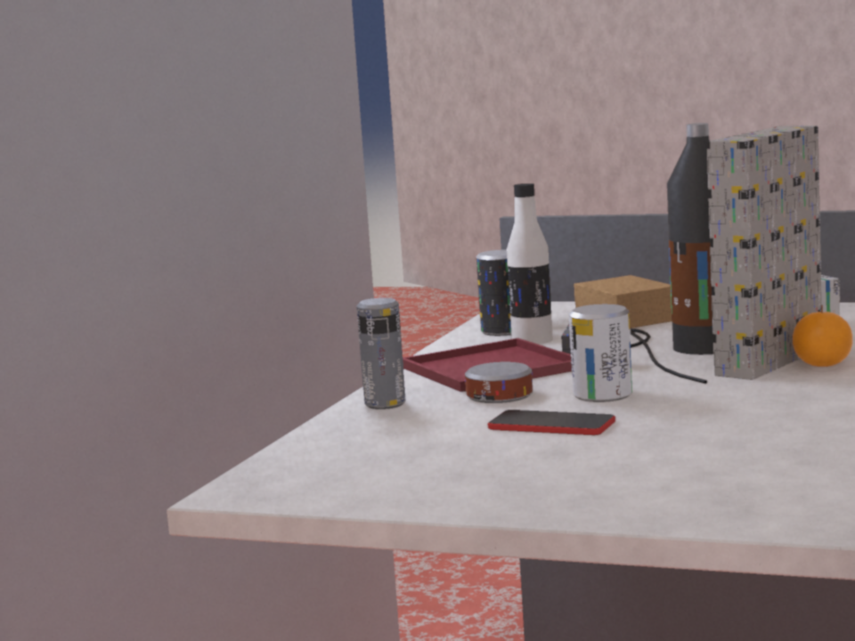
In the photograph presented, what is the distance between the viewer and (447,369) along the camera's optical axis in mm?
2127

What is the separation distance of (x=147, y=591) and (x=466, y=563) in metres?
1.577

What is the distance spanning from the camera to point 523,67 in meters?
6.175

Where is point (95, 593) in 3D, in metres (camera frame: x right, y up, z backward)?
(-0.406, -0.334, -1.902)

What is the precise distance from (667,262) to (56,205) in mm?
1109

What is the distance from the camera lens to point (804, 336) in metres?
1.988

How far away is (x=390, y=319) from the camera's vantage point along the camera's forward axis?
6.326 feet

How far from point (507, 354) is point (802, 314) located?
411 mm

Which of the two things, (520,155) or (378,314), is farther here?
(520,155)

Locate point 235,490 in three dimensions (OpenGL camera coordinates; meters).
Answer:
(-0.204, -0.181, -1.655)

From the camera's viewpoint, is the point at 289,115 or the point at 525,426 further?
the point at 289,115

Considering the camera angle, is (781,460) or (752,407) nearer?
(781,460)

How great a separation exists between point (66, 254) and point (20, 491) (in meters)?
0.286

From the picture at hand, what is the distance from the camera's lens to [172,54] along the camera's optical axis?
6.768ft

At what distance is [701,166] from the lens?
2086mm

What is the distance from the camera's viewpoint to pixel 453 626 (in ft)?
10.358

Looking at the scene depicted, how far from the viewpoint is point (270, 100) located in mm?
2330
